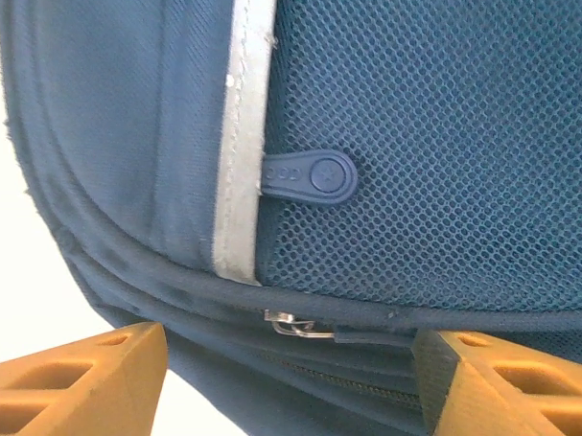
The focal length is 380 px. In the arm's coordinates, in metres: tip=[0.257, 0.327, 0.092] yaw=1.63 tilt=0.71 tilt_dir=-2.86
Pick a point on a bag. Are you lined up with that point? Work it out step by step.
Bag: pixel (421, 110)
Spot straight below the gripper: (292, 339)
Gap right in the image ≈ 0.031 m
Gap up in the image ≈ 0.051 m
Image right, in the arm's axes = (cos(yaw), sin(yaw)) = (cos(1.63), sin(1.63)) = (-0.059, 0.998)
Image up, in the arm's axes = (-sin(yaw), cos(yaw)) = (-0.998, -0.059)
Move = gap right × image right + gap up × image up = 0.031 × (-0.059, 0.998) + 0.051 × (-0.998, -0.059) = (-0.053, 0.028) m
Target = tip + move = (0.257, 0.327) + (-0.053, 0.028) = (0.204, 0.355) m
Length of the move = √((-0.053)² + 0.028²) = 0.060 m
Lined up (within 0.02 m)? 0.060 ≥ 0.02, so no
